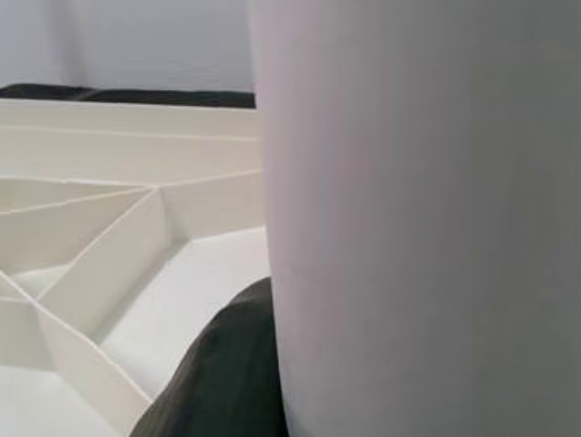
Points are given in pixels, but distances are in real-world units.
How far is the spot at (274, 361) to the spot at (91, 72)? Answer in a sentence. The straight-line distance between the spot at (274, 361) and the spot at (91, 72) is 0.671 meters.
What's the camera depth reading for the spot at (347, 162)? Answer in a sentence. Looking through the camera, the spot at (347, 162) is about 0.051 meters away.
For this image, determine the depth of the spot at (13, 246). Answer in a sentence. The z-distance from the camera to the spot at (13, 246) is 0.374 meters.
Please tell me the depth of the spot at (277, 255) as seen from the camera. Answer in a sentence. The camera is separated from the spot at (277, 255) by 0.059 meters.
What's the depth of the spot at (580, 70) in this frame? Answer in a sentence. The distance from the camera to the spot at (580, 70) comes out to 0.048 meters.
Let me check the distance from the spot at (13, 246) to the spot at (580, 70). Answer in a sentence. The real-world distance between the spot at (13, 246) and the spot at (580, 70) is approximately 0.371 meters.
